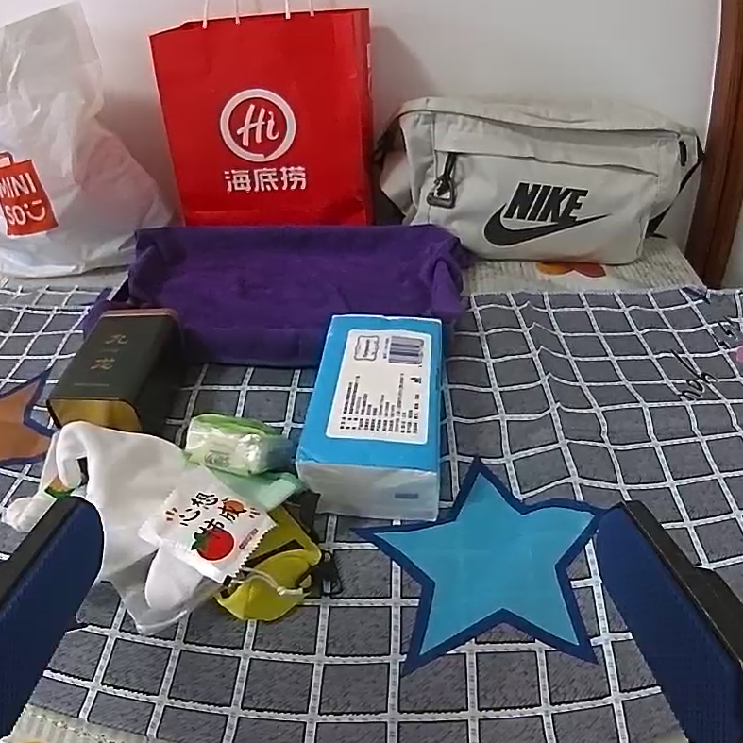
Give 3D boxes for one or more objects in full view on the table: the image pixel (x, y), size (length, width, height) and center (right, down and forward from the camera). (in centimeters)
1. blue white box: [368, 445]; [14.4, 9.0, 5.7]; [0.5, 3.3, 41.7] cm

